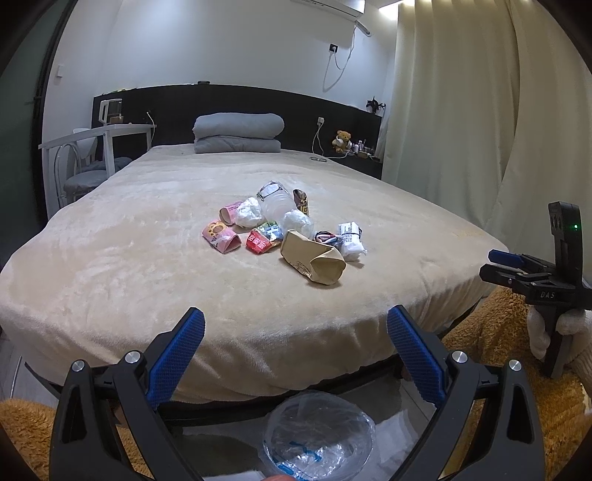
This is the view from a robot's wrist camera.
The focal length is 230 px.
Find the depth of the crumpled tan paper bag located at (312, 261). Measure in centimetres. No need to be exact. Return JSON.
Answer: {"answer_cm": 31}
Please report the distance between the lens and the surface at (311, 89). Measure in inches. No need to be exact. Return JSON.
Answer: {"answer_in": 75}
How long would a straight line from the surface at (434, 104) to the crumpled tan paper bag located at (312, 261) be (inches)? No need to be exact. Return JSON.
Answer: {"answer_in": 76}
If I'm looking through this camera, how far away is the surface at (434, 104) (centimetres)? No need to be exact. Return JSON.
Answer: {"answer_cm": 135}
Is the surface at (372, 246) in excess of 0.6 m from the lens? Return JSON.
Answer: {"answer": false}
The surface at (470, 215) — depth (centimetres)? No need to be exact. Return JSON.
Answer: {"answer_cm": 119}
